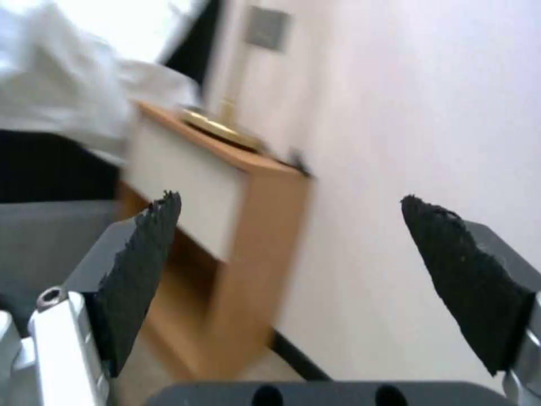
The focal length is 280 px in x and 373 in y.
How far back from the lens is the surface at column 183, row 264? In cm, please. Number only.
94.1
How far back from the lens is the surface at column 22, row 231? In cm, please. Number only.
54.1
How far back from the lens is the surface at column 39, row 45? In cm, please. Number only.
46.9
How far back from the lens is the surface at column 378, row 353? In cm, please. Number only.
70.0
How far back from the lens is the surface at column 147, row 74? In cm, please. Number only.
52.4
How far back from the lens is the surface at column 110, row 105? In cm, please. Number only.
54.6
